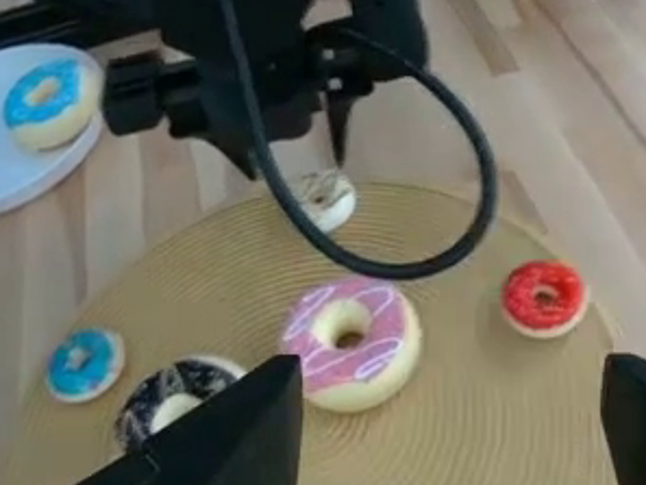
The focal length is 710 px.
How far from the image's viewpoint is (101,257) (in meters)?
0.519

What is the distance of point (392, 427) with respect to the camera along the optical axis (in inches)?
15.16

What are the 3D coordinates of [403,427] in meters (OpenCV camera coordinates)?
(0.045, 0.101, 0.383)

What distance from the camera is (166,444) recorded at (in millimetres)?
77

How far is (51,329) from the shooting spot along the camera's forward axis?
0.489 m

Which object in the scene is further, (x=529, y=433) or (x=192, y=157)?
(x=192, y=157)

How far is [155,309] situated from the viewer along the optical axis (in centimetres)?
47.6

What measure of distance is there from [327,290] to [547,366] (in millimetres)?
133

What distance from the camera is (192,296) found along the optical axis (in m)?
0.476

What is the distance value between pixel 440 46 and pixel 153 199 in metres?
0.258

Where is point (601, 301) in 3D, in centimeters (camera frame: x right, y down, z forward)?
(16.5, 3.5, 40.4)

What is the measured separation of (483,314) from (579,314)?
57mm

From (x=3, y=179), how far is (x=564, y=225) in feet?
1.413

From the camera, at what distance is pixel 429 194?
1.584 feet

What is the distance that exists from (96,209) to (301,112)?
0.842 ft

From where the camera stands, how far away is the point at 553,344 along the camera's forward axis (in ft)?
1.286

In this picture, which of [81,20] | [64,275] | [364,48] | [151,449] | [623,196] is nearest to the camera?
[151,449]

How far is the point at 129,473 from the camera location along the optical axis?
71 millimetres

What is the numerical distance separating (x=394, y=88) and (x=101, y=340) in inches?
11.27

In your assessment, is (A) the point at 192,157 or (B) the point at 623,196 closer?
(B) the point at 623,196

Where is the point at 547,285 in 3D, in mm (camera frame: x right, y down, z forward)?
(130, 25, 400)

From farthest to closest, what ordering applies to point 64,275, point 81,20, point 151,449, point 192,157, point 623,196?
point 81,20 → point 192,157 → point 64,275 → point 623,196 → point 151,449

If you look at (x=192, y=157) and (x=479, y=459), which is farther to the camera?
(x=192, y=157)
